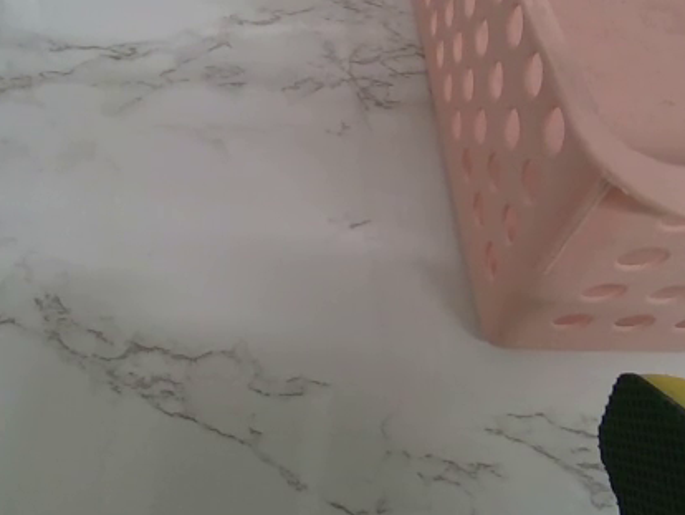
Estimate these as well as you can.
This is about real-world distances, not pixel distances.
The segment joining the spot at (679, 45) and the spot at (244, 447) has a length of 21.1 cm.
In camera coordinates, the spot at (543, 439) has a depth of 16.6 cm.
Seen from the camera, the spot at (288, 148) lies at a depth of 20.3 cm.
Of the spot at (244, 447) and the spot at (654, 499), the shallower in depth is the spot at (654, 499).
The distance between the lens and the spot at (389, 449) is 15.9 cm.
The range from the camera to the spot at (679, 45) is 24.3 cm.
